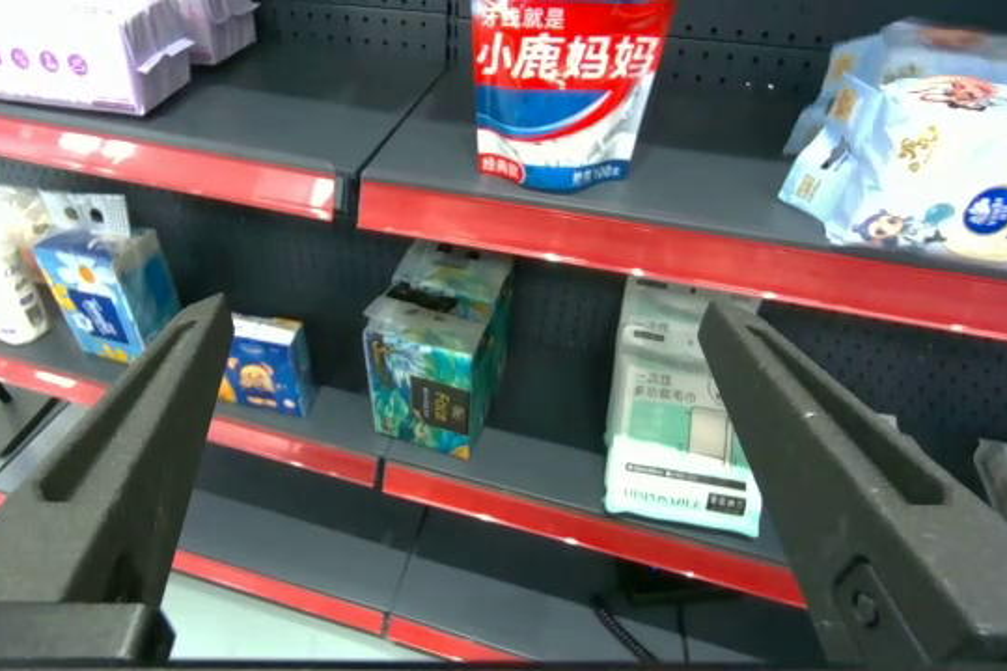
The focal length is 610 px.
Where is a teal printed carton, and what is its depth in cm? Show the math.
Pixel: (109, 278)
Endpoints: (65, 310), (163, 261)
Apparent span = sqrt((163 - 65)**2 + (310 - 261)**2) = 110 px
Physical span ~ 14.4 cm
Depth = focal length * physical span / apparent span = 610 * 14.4 / 110 = 79.9 cm
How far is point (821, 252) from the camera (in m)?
0.435
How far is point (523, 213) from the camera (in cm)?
48.3
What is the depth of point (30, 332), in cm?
86.8
